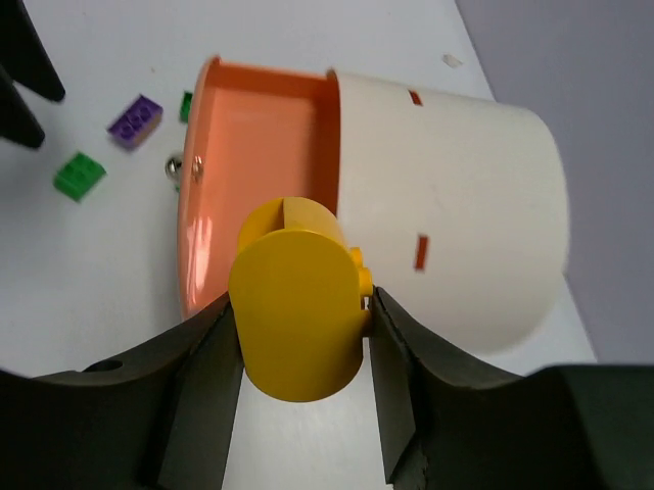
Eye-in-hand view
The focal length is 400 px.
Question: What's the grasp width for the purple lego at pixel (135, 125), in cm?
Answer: 3.8

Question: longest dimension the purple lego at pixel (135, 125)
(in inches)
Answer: 2.6

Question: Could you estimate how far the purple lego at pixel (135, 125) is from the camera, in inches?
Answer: 18.5

